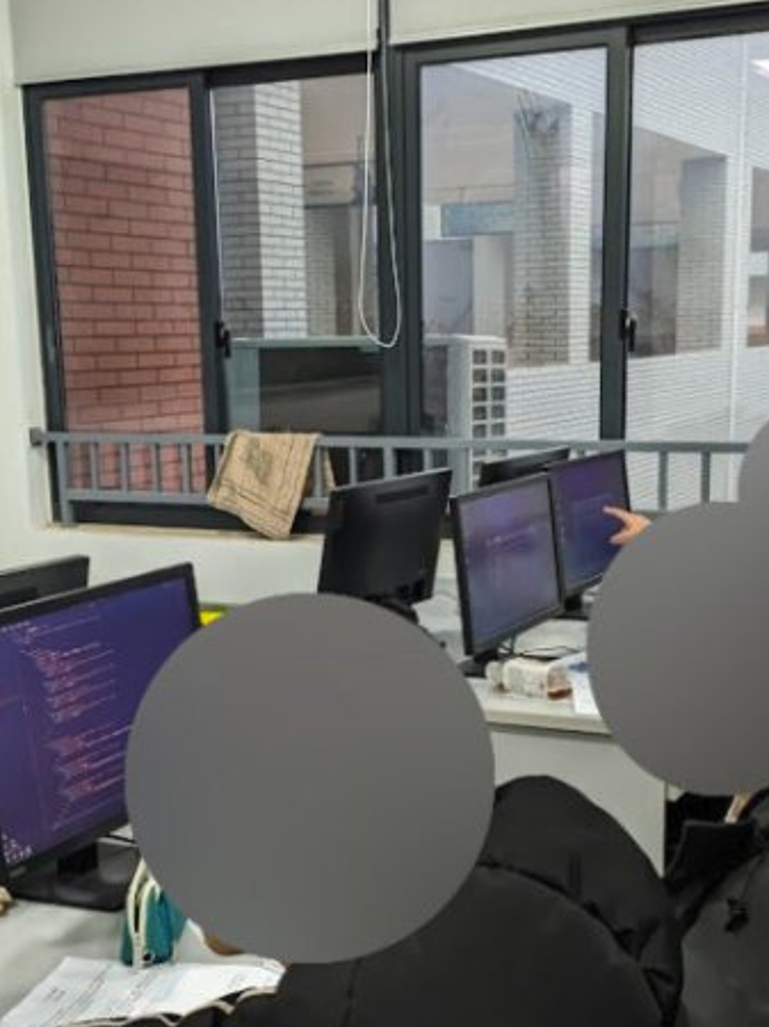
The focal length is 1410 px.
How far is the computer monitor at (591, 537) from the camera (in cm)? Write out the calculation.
Edge pixels: (566, 461), (581, 600)
Real size ≈ 35.8 cm
Apparent size = √((581 − 566)² + (600 − 461)²) = 140 px
Distance = focal length × real size ÷ apparent size = 1410 × 35.8 ÷ 140 = 360.6 cm
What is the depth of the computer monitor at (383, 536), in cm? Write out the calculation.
Edge pixels: (415, 474), (415, 620)
Real size ≈ 32.3 cm
Apparent size = 620 − 474 = 146 px
Distance = focal length × real size ÷ apparent size = 1410 × 32.3 ÷ 146 = 311.9 cm
